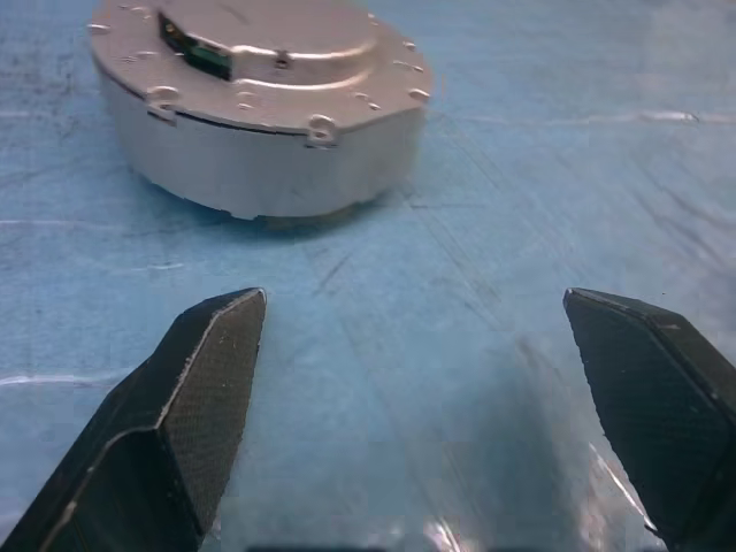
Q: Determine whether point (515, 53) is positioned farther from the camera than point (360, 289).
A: Yes
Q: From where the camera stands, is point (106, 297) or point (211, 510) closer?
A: point (211, 510)
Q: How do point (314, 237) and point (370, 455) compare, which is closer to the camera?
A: point (370, 455)
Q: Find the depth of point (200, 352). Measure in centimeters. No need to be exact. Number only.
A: 7
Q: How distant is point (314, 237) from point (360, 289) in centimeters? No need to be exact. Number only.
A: 2
